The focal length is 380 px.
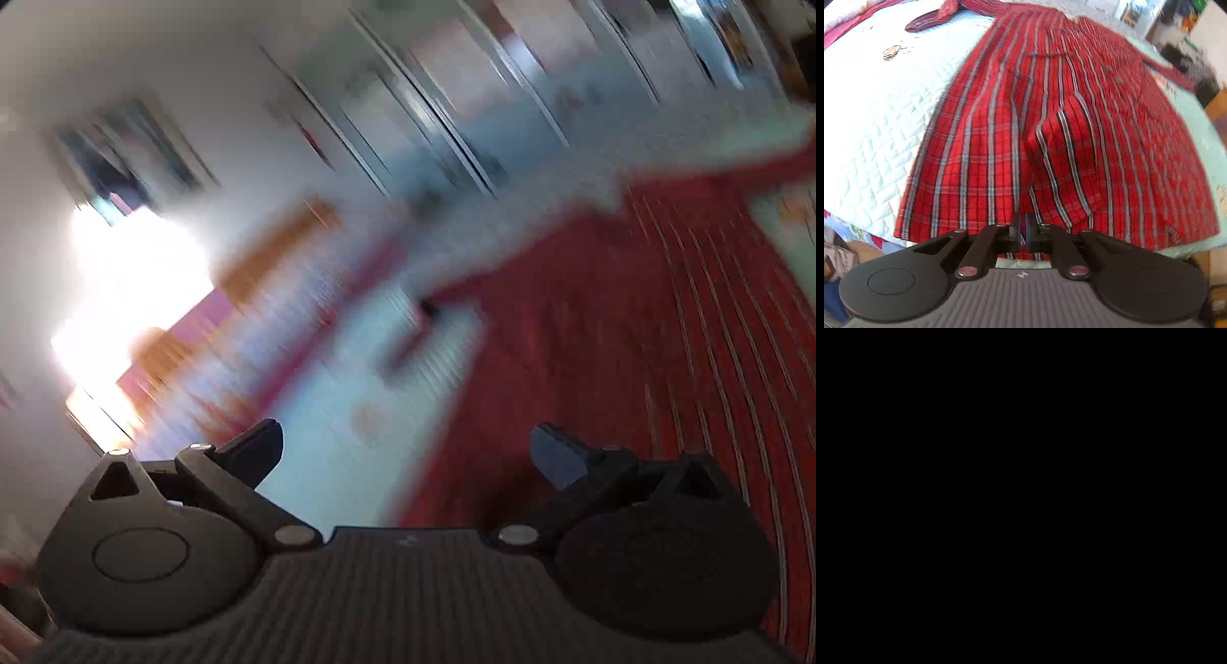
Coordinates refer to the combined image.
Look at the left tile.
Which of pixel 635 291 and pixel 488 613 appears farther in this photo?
pixel 635 291

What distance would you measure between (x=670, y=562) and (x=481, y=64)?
102.52 inches

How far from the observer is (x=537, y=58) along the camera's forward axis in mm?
1722

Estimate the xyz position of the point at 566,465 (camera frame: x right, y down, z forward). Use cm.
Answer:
(4.2, 3.4, 9.3)

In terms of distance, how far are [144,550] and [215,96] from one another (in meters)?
2.613

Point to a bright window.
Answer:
(133, 285)

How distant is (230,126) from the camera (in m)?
1.818

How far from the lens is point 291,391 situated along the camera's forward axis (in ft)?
4.078

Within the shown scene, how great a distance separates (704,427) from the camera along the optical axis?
0.287 meters

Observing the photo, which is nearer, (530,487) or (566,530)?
(566,530)

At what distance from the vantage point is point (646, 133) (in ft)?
3.295

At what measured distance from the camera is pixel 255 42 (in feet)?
6.771

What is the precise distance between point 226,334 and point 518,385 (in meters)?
1.272

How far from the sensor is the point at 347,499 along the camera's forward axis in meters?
0.627

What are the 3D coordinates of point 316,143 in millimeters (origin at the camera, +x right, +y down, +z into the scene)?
(-683, -1395, 2344)

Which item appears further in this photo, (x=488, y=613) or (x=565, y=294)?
(x=565, y=294)

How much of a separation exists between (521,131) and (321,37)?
162.7cm

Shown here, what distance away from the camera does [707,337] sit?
1.153ft
